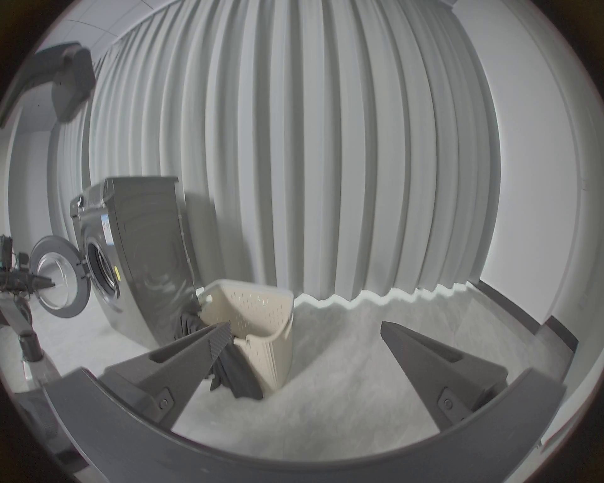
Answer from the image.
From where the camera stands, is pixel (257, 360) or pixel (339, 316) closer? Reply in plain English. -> Pixel (257, 360) is closer to the camera.
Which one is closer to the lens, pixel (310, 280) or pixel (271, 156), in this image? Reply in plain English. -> Pixel (271, 156) is the nearer one.
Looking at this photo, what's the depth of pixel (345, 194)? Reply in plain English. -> The depth is 90.0 centimetres.
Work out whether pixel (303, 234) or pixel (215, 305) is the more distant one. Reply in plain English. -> It would be pixel (303, 234).
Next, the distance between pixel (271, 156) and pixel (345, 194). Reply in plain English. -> roughly 47.7 centimetres
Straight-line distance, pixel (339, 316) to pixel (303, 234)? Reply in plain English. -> Just about 55.7 centimetres.
